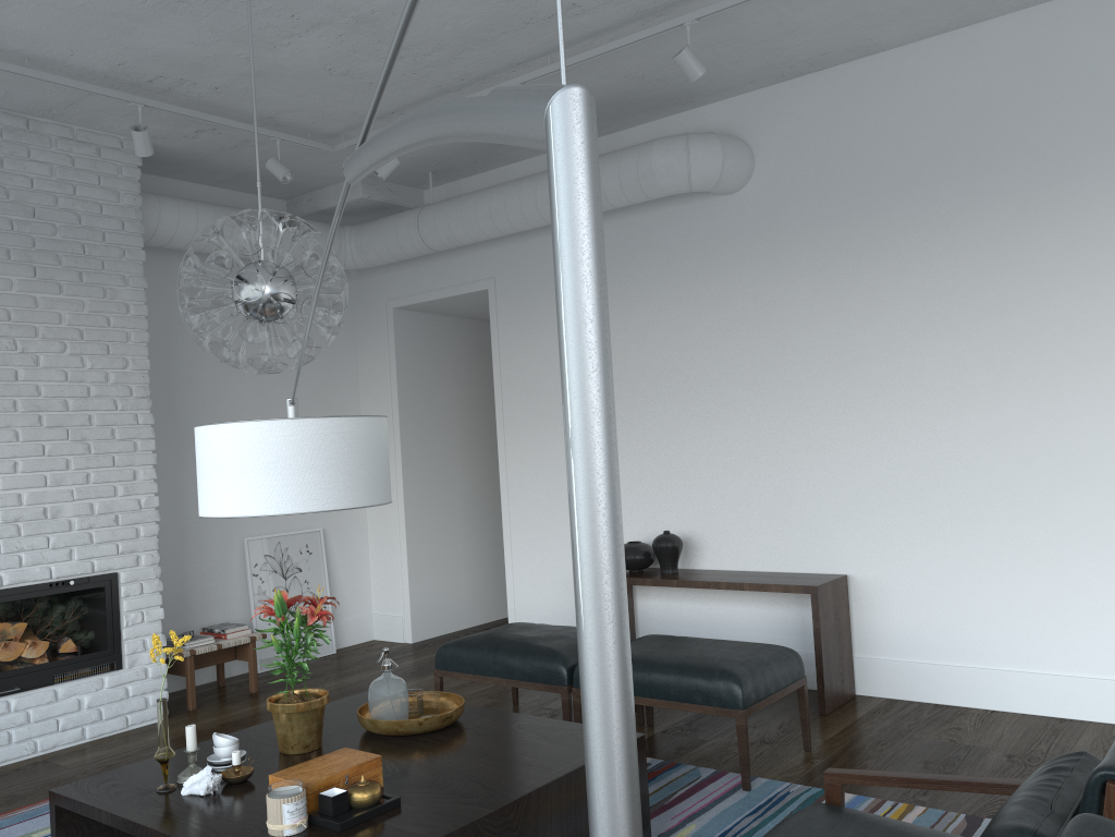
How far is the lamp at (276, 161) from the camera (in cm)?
529.1
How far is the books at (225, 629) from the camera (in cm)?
590.2
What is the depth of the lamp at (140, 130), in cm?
467.0
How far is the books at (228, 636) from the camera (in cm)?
589.7
